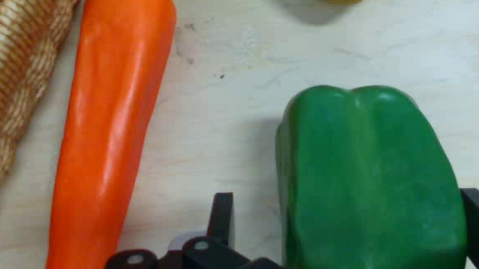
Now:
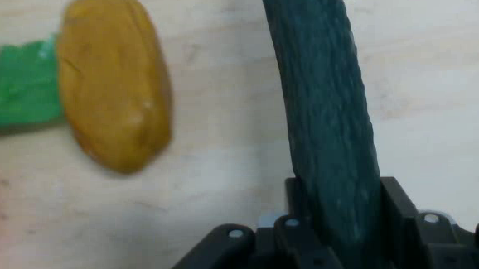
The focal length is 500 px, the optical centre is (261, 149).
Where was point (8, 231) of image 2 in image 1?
[196, 75]
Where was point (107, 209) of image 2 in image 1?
[303, 56]
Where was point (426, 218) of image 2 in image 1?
out of view
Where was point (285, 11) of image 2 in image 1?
out of view
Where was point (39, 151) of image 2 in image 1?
out of view
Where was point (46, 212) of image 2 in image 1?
[237, 57]
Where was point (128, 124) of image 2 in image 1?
out of view
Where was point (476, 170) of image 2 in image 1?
out of view
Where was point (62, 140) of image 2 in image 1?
out of view
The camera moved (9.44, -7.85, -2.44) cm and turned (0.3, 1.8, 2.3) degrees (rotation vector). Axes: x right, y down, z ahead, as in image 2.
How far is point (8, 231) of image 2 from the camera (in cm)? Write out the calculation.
Same point in image 1: (196, 75)
Lens distortion: small
With the camera's turn undone = (196, 75) rotated by (-0.3, -1.8, -2.3) degrees = (177, 80)
Parallax in x = 177 − 8 = 169 px
Pixels from centre = 177 − 261 = -84 px
Depth = (focal length × move right − pixels from centre × move ahead) / parallax = (500 × 9.44 − (-84) × (-2.44)) / 169 = (4720 − 204.96) / 169 = 4515.04 / 169 = 26.7 cm
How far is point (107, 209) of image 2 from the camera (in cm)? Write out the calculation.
Same point in image 1: (303, 56)
Lens distortion: small
With the camera's turn undone = (303, 56) rotated by (-0.3, -1.8, -2.3) degrees = (283, 58)
Parallax in x = 283 − 107 = 176 px
Pixels from centre = 283 − 261 = 22 px
Depth = (focal length × move right − pixels from centre × move ahead) / parallax = (500 × 9.44 − 22 × (-2.44)) / 176 = (4720 − (-53.68)) / 176 = 4773.68 / 176 = 27.1 cm
